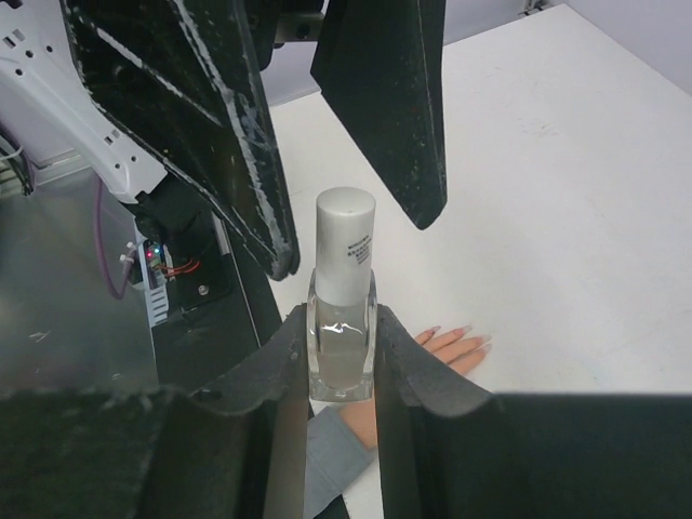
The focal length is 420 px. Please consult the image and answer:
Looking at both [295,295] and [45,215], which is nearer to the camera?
[295,295]

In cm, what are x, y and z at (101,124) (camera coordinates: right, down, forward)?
(-24.4, -13.9, 41.3)

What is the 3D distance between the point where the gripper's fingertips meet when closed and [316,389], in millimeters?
30

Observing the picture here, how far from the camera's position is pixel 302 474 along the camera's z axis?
0.366ft

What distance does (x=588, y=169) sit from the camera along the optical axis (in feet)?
1.98

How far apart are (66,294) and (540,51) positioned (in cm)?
87.1

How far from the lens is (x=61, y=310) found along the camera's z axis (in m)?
0.58

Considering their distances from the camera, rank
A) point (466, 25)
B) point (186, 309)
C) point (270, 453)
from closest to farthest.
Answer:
point (270, 453), point (186, 309), point (466, 25)

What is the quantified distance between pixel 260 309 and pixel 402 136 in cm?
45.5

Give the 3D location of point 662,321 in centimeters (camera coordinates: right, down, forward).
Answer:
(36.3, 6.5, 48.1)

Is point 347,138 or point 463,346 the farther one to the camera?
point 347,138

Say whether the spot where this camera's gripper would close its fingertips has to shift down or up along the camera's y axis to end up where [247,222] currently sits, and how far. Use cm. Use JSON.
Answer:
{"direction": "up", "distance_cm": 2.8}

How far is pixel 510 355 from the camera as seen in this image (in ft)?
1.58

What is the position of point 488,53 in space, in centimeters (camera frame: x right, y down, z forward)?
(25.6, -38.5, 76.1)

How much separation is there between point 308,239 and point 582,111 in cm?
47.7

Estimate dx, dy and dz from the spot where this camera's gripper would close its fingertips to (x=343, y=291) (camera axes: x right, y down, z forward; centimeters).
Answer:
(0.0, -1.0, -3.4)

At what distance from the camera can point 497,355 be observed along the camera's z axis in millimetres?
484

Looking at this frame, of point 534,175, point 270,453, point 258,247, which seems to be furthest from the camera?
point 534,175

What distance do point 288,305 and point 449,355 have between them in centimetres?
21.2

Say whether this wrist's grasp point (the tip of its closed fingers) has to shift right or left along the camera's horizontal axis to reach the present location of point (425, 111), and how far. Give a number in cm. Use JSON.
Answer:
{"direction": "right", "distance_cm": 2.3}

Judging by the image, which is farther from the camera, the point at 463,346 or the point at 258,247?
the point at 463,346

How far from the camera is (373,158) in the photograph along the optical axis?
0.459 ft

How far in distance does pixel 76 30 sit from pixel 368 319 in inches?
4.26

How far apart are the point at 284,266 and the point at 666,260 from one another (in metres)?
0.58

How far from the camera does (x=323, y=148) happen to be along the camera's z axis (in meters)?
0.69

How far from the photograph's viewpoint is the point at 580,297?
1.663ft

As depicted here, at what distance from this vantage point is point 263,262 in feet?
0.36
